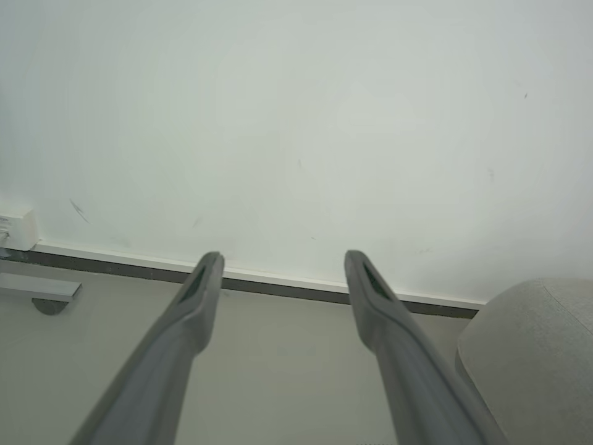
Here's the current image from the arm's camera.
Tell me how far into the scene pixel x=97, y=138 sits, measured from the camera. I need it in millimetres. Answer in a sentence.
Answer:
The distance between the lens and pixel x=97, y=138 is 574 mm.
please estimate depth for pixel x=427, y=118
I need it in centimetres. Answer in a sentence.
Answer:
Pixel x=427, y=118 is at a depth of 62.1 cm.
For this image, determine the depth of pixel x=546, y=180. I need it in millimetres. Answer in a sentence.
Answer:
Pixel x=546, y=180 has a depth from the camera of 716 mm.
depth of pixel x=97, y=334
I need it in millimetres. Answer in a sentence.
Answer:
In camera coordinates, pixel x=97, y=334 has a depth of 584 mm.
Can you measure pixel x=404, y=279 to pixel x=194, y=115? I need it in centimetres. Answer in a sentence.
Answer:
Taking depth into account, pixel x=404, y=279 and pixel x=194, y=115 are 66.0 cm apart.
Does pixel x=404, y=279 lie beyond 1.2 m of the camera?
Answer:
no
